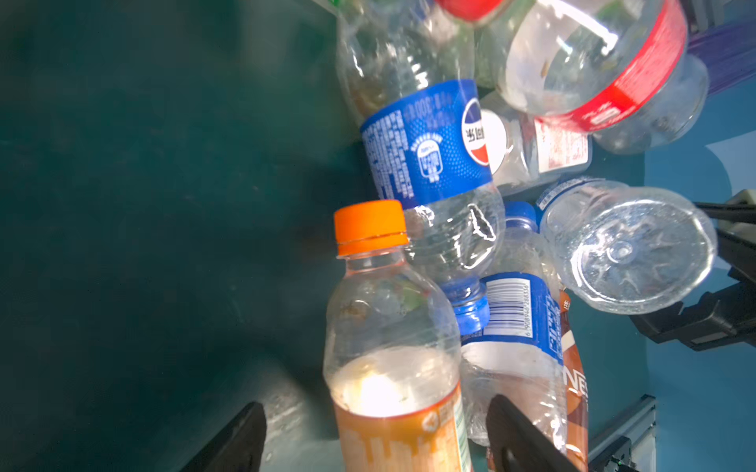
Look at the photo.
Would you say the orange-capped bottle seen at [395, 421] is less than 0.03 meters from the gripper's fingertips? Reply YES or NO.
YES.

